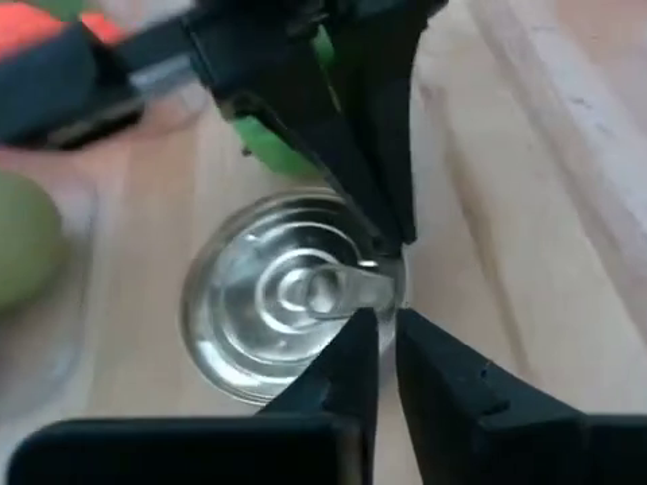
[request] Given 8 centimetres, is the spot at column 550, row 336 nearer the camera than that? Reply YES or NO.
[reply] NO.
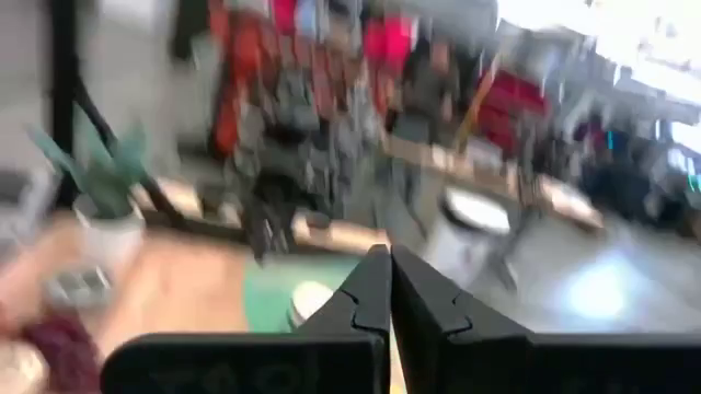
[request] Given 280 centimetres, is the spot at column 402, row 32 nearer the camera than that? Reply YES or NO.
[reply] YES.
